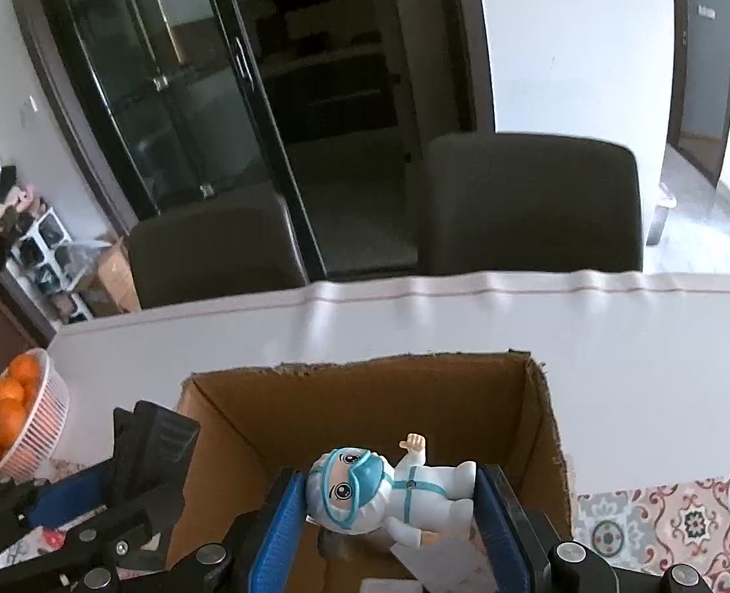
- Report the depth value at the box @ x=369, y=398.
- 25.9 cm
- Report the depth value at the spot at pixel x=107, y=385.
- 53.0 cm
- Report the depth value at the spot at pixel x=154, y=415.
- 13.9 cm
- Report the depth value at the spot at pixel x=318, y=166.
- 285.2 cm
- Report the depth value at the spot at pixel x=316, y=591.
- 26.0 cm
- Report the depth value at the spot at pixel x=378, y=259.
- 183.7 cm
